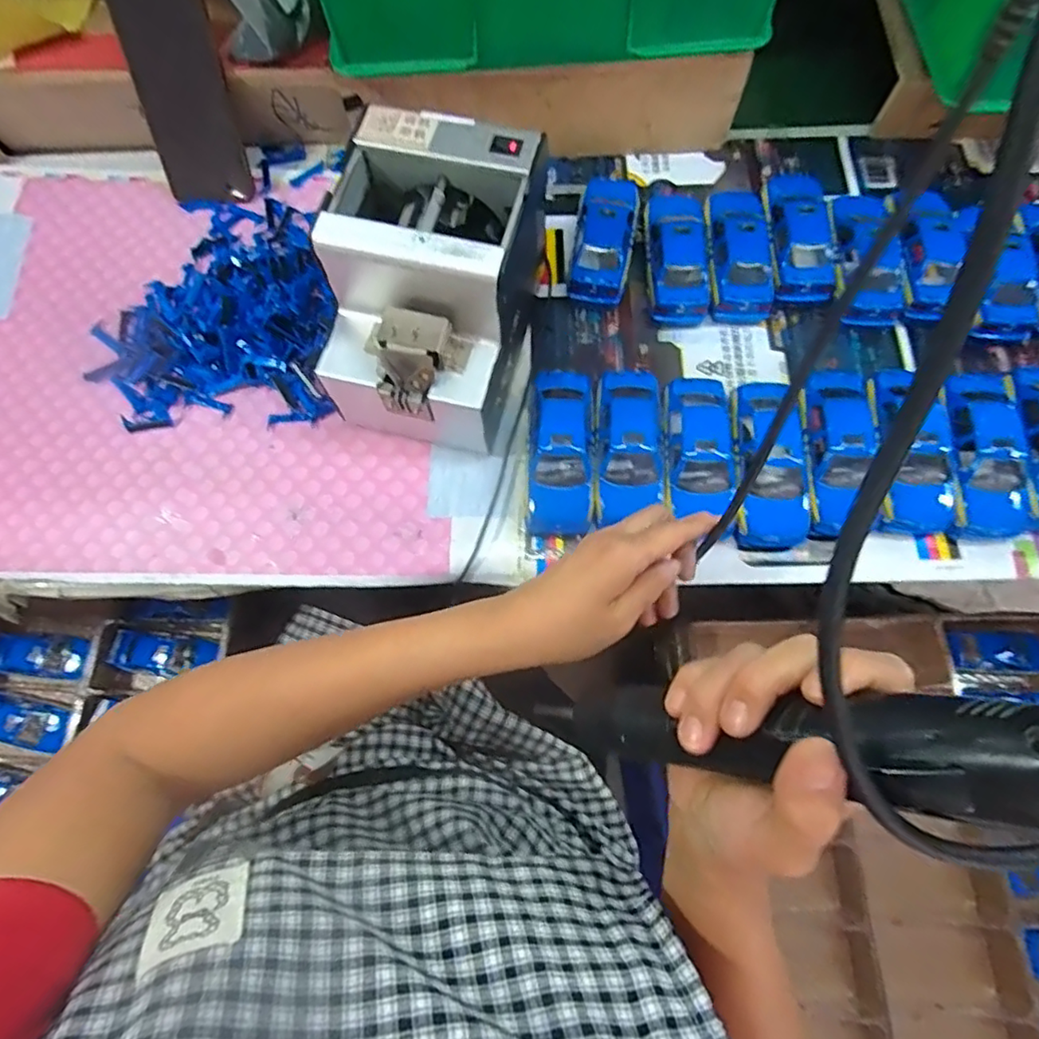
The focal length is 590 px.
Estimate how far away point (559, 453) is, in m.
0.44
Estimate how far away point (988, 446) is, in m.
0.42
